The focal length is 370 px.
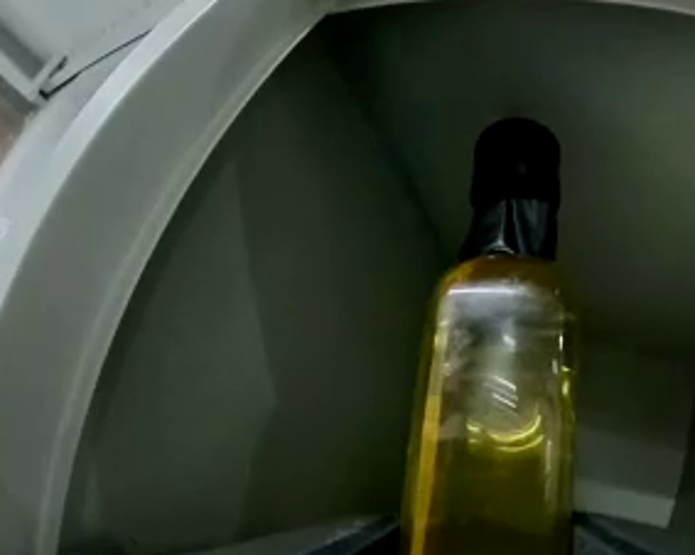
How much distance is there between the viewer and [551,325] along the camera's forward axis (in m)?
0.085

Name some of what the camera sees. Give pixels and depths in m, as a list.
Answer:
- bottle [485, 494]: 0.072 m

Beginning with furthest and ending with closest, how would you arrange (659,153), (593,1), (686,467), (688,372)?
1. (688,372)
2. (686,467)
3. (659,153)
4. (593,1)

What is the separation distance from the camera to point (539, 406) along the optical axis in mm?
77

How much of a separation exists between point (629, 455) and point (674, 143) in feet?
1.146

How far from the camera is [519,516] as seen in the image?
6.7 cm

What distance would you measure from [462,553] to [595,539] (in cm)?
3.2

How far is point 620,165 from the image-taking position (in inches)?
4.89

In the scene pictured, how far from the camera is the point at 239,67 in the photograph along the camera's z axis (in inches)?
3.99

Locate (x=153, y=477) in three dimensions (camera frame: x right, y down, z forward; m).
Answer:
(-0.062, 0.056, 0.103)

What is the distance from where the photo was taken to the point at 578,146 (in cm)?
12.7

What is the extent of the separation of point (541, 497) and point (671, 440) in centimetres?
36.9

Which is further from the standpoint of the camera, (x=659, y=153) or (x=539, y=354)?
(x=659, y=153)

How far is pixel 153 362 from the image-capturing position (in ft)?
0.344

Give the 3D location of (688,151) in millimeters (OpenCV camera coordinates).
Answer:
(123, -55, 98)

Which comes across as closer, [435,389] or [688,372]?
[435,389]

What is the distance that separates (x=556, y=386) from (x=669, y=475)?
0.366 metres

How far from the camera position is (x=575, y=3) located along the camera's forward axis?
7.9 cm
